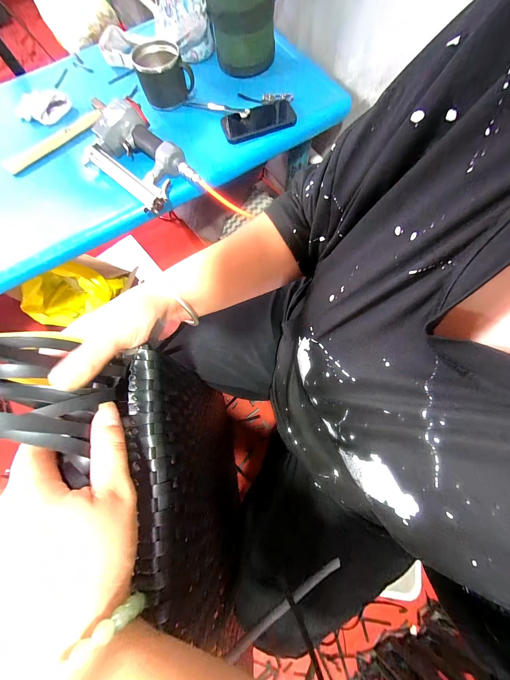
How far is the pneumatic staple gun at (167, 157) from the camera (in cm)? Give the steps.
Edge pixels: (108, 104), (189, 179)
True size ≈ 23.5 cm
Apparent size = √((189 − 108)² + (179 − 104)²) = 110 px
Focal length ≈ 240 px
Distance = focal length × true size ÷ apparent size = 240 × 23.5 ÷ 110 = 51.3 cm
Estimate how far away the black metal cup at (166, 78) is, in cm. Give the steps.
Edge pixels: (150, 41), (178, 107)
True size ≈ 17.1 cm
Apparent size = √((178 − 150)² + (107 − 41)²) = 72 px
Distance = focal length × true size ÷ apparent size = 240 × 17.1 ÷ 72 = 57.0 cm
